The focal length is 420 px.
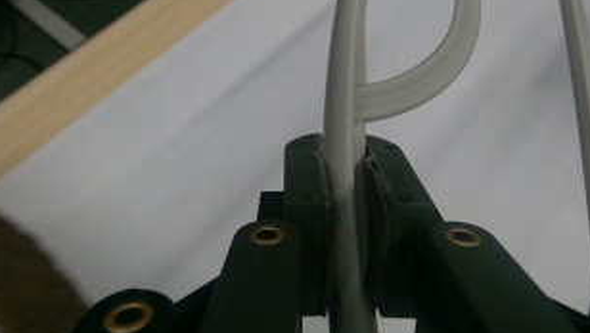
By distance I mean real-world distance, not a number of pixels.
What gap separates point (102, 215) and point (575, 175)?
374 millimetres

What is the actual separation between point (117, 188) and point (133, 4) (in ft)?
4.402

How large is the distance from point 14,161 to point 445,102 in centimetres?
39.3

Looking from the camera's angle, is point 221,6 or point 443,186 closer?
point 443,186

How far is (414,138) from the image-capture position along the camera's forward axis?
343 mm

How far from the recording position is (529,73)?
1.204 ft

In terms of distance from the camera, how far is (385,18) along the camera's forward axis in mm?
411

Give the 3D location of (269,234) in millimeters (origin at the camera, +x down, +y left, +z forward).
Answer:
(12, 5, 74)

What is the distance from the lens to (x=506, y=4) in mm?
408

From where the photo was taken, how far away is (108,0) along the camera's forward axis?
58.36 inches

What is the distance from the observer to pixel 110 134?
14.59 inches

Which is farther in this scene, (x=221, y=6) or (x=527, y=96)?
(x=221, y=6)

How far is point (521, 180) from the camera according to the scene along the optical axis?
320 millimetres

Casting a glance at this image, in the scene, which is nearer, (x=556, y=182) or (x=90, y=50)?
(x=556, y=182)

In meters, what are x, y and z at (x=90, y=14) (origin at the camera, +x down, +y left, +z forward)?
(-0.541, 0.723, 1.454)

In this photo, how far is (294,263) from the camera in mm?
66

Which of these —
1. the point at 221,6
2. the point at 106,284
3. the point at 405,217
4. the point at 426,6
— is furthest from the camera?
the point at 221,6

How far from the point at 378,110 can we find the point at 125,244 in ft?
0.906

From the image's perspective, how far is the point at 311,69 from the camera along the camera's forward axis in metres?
0.386

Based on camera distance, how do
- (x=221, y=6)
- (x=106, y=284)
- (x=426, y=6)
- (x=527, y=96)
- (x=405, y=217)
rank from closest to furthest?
(x=405, y=217) < (x=106, y=284) < (x=527, y=96) < (x=426, y=6) < (x=221, y=6)

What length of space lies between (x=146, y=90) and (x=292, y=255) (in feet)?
1.187

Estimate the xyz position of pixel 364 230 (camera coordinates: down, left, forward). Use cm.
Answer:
(1.4, -1.5, 9.1)
